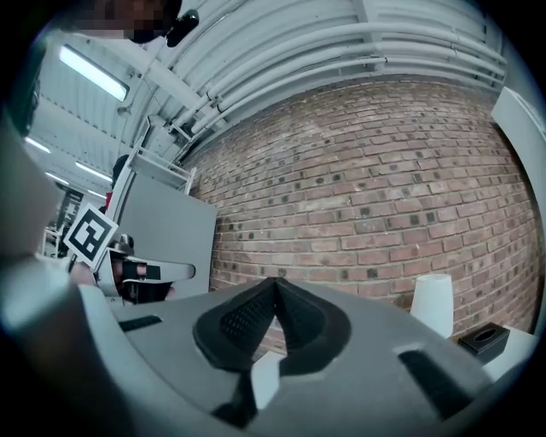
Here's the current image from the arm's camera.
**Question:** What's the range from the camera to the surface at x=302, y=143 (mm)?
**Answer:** 701 millimetres

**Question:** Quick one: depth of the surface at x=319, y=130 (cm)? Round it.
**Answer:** 67 centimetres

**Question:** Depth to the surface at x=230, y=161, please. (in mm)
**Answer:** 1012 millimetres

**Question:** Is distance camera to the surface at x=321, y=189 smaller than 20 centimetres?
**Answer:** no

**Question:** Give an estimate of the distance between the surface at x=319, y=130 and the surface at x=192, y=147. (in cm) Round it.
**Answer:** 193 centimetres

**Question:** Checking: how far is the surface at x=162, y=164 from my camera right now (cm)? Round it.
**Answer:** 90 centimetres

